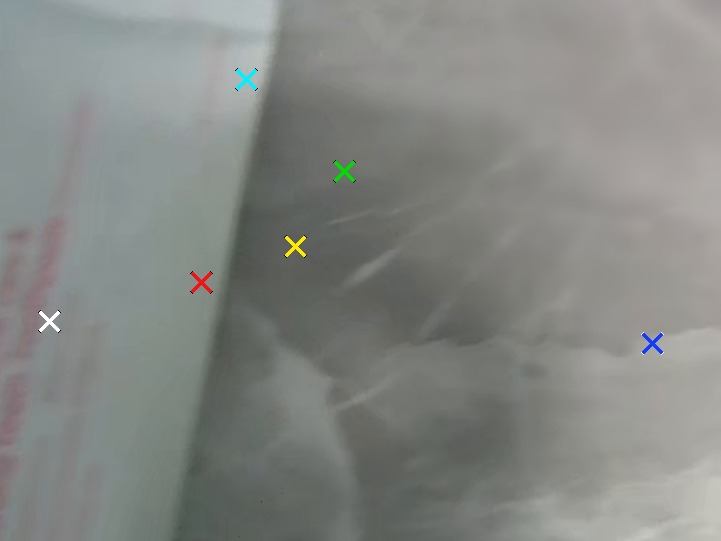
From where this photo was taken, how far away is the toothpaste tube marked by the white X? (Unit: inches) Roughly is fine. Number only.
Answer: 5
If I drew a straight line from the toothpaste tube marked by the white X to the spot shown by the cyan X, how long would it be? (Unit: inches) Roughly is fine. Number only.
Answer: 2
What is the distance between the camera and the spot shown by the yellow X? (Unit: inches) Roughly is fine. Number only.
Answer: 5
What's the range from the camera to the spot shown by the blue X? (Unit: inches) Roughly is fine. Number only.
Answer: 5
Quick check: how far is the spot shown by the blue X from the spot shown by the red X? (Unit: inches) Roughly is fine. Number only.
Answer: 4
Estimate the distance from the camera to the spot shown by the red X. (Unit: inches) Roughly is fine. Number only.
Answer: 5
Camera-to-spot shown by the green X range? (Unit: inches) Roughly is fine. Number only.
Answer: 5
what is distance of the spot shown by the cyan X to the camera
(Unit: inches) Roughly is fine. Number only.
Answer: 5
